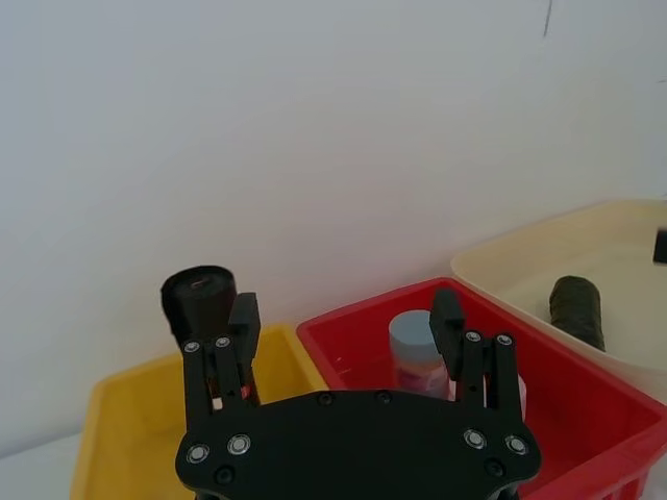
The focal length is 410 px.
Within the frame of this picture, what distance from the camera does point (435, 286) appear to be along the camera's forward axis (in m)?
0.430

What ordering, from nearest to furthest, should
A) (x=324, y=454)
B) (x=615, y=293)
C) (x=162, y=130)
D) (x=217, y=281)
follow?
(x=324, y=454)
(x=217, y=281)
(x=162, y=130)
(x=615, y=293)

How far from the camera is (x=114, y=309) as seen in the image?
0.366 metres

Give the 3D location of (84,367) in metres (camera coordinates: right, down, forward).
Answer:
(-0.231, 0.108, 0.379)

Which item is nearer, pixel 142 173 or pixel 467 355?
pixel 467 355

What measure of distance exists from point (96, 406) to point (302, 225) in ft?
0.781

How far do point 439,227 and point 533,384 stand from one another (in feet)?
0.651

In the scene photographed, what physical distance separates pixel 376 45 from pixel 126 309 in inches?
13.08

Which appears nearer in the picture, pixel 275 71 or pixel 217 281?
pixel 217 281

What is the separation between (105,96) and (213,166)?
0.093 meters

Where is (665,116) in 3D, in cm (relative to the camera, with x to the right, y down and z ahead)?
(48.3, -19.6, 58.9)

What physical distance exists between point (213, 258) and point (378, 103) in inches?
8.51

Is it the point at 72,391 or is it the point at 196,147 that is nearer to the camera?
the point at 196,147

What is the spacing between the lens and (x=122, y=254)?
0.347 m

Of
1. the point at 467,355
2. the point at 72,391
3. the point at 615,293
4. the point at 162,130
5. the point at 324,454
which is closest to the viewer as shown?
the point at 324,454

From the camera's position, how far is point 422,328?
34.6cm

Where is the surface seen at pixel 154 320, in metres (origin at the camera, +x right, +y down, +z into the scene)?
(-0.169, 0.065, 0.388)

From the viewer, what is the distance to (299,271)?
42.1 cm

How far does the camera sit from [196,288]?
0.284 meters

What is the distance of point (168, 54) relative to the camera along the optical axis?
1.025 feet

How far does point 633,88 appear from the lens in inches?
21.24

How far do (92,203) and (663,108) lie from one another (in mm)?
733

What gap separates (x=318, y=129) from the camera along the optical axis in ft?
1.246
